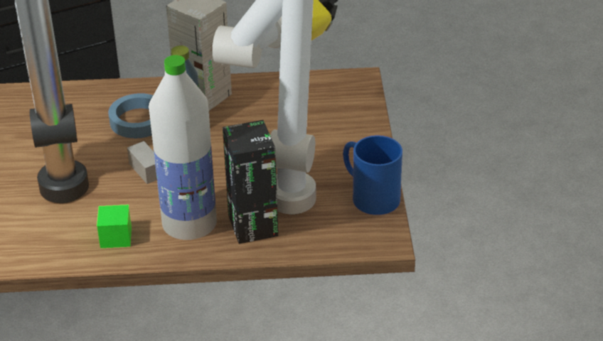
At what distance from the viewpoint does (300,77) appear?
192.2cm

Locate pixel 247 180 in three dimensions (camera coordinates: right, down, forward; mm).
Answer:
(-81, 16, 1908)

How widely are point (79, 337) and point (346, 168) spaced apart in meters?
1.18

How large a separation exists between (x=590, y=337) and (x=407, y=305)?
44.0cm

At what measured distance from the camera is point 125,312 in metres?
3.08

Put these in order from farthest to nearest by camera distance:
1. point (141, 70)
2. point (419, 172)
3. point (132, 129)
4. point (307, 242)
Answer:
point (141, 70) > point (419, 172) > point (132, 129) > point (307, 242)

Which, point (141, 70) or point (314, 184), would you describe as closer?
point (314, 184)

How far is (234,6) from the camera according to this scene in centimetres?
416.8

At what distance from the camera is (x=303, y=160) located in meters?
1.97

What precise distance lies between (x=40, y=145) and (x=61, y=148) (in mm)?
35

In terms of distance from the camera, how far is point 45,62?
1902 millimetres

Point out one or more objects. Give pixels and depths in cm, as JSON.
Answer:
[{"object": "block", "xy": [114, 226], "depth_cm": 195.4}, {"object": "mug", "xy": [375, 173], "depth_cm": 198.0}]

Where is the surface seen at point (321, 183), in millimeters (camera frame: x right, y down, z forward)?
(33, 22, 2097)

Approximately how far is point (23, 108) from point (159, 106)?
515 mm

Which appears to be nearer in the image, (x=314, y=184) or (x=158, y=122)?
(x=158, y=122)

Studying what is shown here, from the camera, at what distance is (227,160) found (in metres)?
1.94

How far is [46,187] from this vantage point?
6.724 ft

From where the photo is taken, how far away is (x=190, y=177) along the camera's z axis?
1.92m
